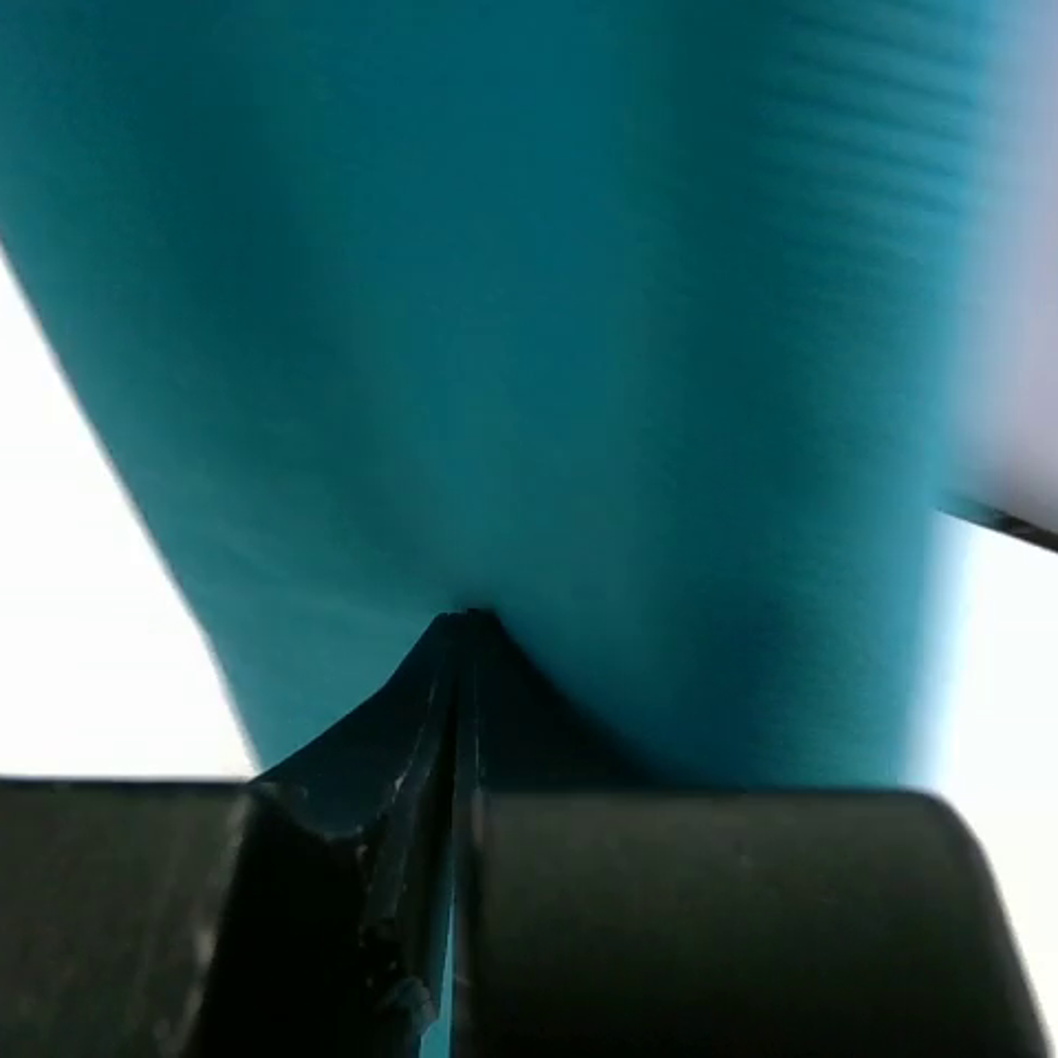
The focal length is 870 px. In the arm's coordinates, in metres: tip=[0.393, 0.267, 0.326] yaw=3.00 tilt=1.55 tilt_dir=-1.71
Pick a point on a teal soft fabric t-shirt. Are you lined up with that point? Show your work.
Teal soft fabric t-shirt: at (532, 309)
Spot straight below the gripper: (464, 638)
Error right in the picture ~ 0.008 m
Error up in the picture ~ 0.009 m
Picture right, in the arm's axes = (cos(yaw), sin(yaw)) = (cos(3.00), sin(3.00)) = (-0.990, 0.141)
Picture up, in the arm's axes = (-sin(yaw), cos(yaw)) = (-0.141, -0.990)
Move = error right * picture right + error up * picture up = 0.008 * (-0.990, 0.141) + 0.009 * (-0.141, -0.990) = (-0.009, -0.008) m
Target = tip + move = (0.393, 0.267) + (-0.009, -0.008) = (0.384, 0.259) m
Distance to move = sqrt((-0.009)**2 + (-0.008)**2) = 0.012 m
Lined up (within 0.02 m)? 0.012 < 0.02, so yes
